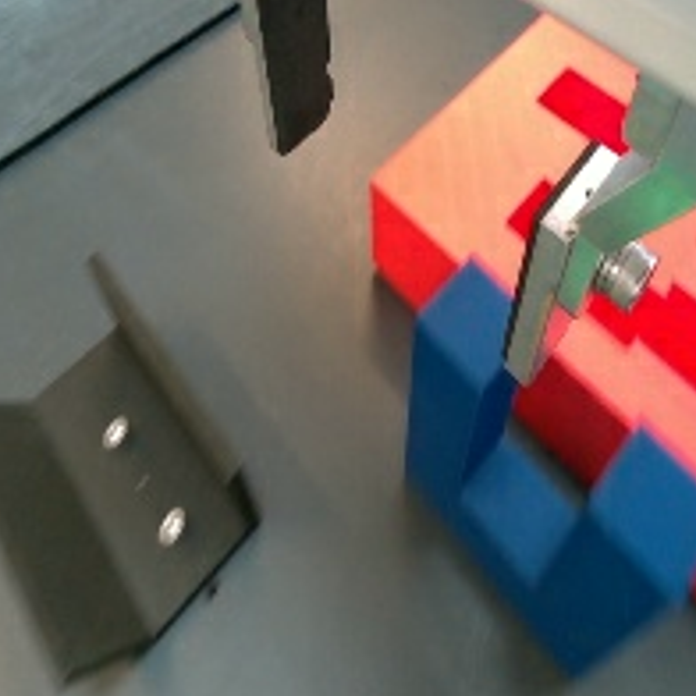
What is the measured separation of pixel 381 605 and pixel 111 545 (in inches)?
4.88

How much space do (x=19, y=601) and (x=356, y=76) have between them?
0.314m

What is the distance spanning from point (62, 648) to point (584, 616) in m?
0.190

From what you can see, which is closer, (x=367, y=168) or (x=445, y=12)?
(x=367, y=168)

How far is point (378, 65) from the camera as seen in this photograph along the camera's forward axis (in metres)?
0.402

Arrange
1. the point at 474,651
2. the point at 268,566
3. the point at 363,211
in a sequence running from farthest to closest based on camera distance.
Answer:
the point at 363,211
the point at 268,566
the point at 474,651

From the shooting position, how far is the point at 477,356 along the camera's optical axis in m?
0.179

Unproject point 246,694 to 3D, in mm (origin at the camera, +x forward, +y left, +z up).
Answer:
(234, 42, -108)

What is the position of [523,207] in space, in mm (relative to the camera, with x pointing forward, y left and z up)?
(273, -88, 53)

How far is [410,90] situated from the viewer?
0.389 m

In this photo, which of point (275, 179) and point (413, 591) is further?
point (275, 179)

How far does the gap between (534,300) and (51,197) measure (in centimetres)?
34.1

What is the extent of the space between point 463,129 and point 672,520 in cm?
18.9

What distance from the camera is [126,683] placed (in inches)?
9.37

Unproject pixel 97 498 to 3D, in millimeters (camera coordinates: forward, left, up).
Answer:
(266, 118, -53)

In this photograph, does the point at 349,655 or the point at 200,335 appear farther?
the point at 200,335

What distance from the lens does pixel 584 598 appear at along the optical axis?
0.605 ft

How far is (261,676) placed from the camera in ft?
0.774

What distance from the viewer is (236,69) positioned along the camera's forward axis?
16.03 inches

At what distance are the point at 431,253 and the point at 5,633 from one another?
0.231 meters

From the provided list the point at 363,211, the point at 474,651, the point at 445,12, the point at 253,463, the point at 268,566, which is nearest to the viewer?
the point at 474,651

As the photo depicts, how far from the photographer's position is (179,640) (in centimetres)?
24.4

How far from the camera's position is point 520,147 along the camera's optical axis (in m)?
0.284
